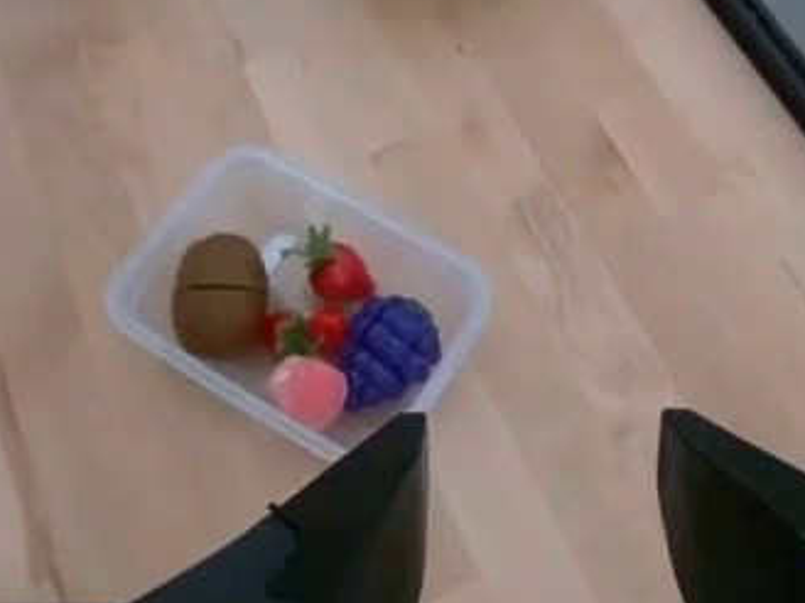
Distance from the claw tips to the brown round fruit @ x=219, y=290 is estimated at 31.9 centimeters.
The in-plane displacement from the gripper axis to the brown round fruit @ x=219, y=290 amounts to 13.4 centimeters left and 7.5 centimeters down.
